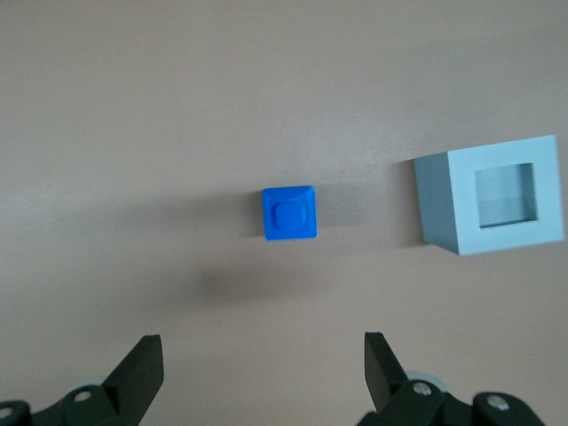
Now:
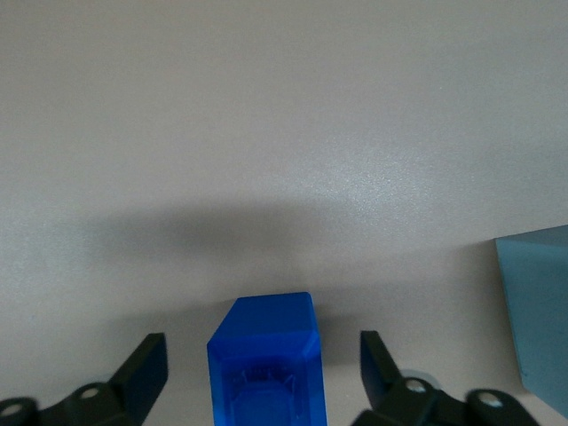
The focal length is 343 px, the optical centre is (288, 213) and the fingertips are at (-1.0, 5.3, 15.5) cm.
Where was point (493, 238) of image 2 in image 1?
[411, 158]
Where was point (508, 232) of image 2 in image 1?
[420, 155]
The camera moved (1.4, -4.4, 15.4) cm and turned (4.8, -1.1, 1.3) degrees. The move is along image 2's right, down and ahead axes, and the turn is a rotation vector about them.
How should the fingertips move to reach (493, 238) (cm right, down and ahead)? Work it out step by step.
Match in image 1: (411, 158)
Lens distortion: small
With the camera's turn undone = (411, 158) rotated by (-4.8, 1.1, -1.3) degrees = (416, 184)
Disparity in x = 416 − 493 = -77 px
Pixels from centre = 416 − 288 = 128 px
Depth = (focal length × move right − pixels from centre × move ahead) ÷ disparity = (343 × 1.4 − 128 × 15.4) ÷ (-77) = (480.2 − 1971.2) ÷ (-77) = -1491 ÷ (-77) = 19.4 cm
Right of the camera = (x − centre x) × depth ÷ focal length = (493 − 288) × 19.4 ÷ 343 = 11.6 cm
Down from the camera = (y − centre y) × depth ÷ focal length = (238 − 213) × 19.4 ÷ 343 = 1.4 cm
Offset = (right, down, depth) − fingertips = (11.6, 1.4, 19.4) − (-1.0, 5.3, 15.5) = (12.6, -3.9, 3.9) cm
Is that point where the fingertips would close? no
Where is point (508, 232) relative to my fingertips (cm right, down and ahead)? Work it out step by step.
Match in image 1: (420, 155)
Lens distortion: small
With the camera's turn undone = (420, 155) rotated by (-4.8, 1.1, -1.3) degrees = (425, 181)
Disparity in x = 425 − 508 = -83 px
Pixels from centre = 425 − 288 = 137 px
Depth = (focal length × move right − pixels from centre × move ahead) ÷ disparity = (343 × 1.4 − 137 × 15.4) ÷ (-83) = (480.2 − 2109.8) ÷ (-83) = -1629.6 ÷ (-83) = 19.6 cm
Right of the camera = (x − centre x) × depth ÷ focal length = (508 − 288) × 19.6 ÷ 343 = 12.6 cm
Down from the camera = (y − centre y) × depth ÷ focal length = (232 − 213) × 19.6 ÷ 343 = 1.1 cm
Offset = (right, down, depth) − fingertips = (12.6, 1.1, 19.6) − (-1.0, 5.3, 15.5) = (13.6, -4.2, 4.1) cm
Is that point where the fingertips would close? no
